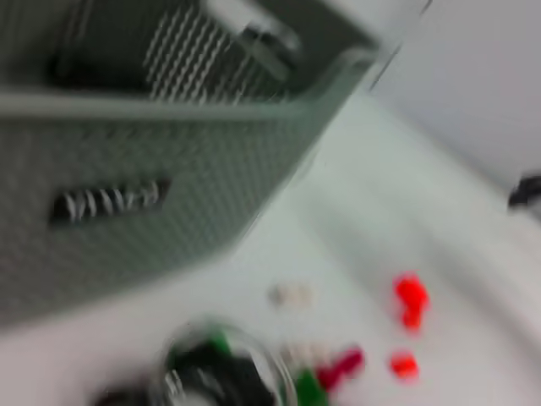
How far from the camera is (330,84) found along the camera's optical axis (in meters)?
0.290

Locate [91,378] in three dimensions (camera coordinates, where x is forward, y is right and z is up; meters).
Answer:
(0.280, -0.094, -0.093)

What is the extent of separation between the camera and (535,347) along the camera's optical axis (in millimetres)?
537

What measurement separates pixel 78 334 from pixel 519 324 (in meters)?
0.464

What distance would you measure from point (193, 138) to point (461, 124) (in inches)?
30.49

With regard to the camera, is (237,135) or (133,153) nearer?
(133,153)

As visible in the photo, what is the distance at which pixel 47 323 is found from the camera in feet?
0.954

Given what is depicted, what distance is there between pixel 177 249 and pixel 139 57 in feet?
0.709

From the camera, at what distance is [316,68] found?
36.1 centimetres

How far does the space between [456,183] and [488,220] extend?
8.3cm

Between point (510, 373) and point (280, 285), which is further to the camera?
point (510, 373)

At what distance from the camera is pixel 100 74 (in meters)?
0.456

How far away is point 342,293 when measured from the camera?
446 mm

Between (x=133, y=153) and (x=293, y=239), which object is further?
(x=293, y=239)

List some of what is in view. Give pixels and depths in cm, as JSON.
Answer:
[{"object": "bin wall", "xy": [128, 169], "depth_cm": 22.6}]

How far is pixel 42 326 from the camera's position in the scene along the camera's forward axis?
0.947 feet

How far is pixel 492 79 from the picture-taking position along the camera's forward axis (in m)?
0.869

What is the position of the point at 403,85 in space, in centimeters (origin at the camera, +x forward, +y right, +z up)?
(94.8, 25.3, 22.3)
